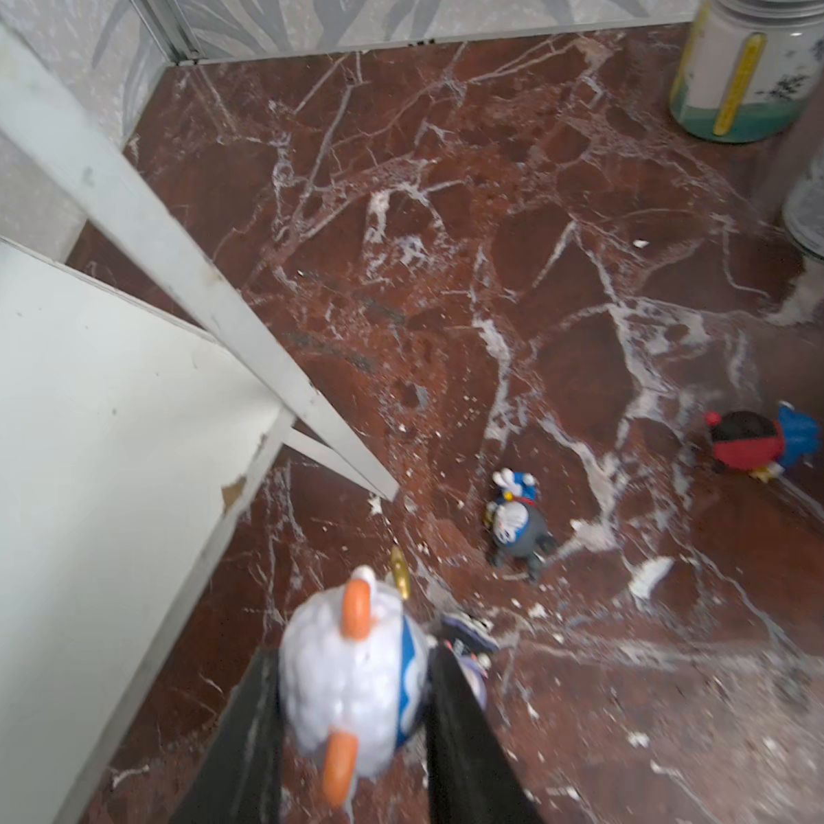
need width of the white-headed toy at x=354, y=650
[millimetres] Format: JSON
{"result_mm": 28}

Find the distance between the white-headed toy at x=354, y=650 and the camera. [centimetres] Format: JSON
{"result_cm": 7.9}

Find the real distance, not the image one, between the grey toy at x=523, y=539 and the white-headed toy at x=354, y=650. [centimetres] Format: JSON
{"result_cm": 19.5}

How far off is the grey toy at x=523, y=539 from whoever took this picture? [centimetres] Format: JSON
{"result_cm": 24.9}

